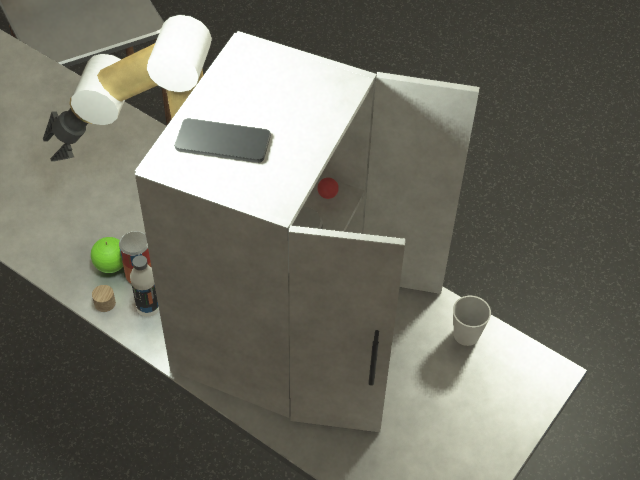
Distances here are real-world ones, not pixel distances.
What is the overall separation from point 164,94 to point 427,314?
1590 mm

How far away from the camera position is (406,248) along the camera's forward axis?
230.1cm

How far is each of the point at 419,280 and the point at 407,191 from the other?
0.972ft

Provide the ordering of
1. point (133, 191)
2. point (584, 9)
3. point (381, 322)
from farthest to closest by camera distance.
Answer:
point (584, 9), point (133, 191), point (381, 322)

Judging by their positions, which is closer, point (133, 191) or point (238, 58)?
point (238, 58)

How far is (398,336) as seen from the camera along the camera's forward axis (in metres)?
2.337

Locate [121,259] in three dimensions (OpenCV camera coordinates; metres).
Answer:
(-0.442, 0.043, 2.388)

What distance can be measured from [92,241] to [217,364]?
0.515 meters

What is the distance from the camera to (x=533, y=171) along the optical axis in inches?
144.24

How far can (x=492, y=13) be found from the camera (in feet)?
13.661

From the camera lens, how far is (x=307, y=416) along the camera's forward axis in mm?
2177

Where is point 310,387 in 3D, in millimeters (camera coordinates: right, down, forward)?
(-18, 287, 2084)

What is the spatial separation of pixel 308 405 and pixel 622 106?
2205 millimetres

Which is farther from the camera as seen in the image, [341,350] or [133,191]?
[133,191]

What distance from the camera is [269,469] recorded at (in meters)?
2.968

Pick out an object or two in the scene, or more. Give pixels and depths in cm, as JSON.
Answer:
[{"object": "ball", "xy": [328, 188], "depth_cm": 212.1}, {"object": "cup", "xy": [470, 319], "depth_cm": 234.3}]

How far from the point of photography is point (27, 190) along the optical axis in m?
2.572

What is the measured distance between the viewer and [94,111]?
2207 millimetres
